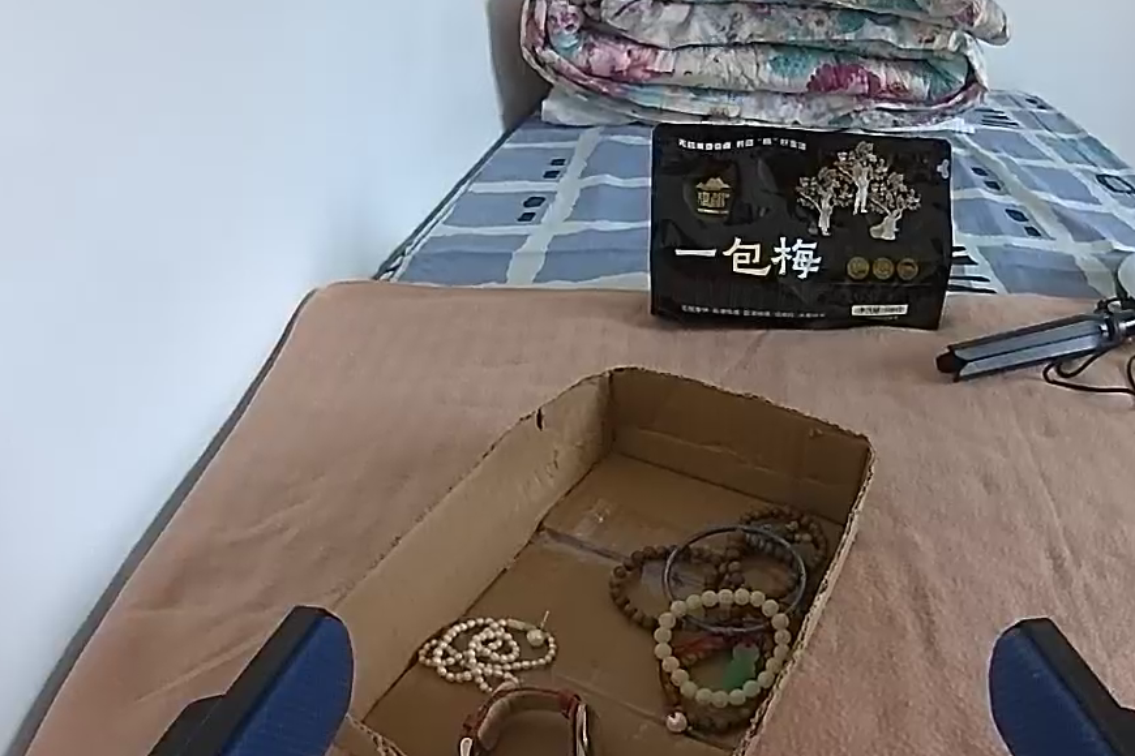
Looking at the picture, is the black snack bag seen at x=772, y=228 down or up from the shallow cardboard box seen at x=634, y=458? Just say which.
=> Up
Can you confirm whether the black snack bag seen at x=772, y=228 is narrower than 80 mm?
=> No
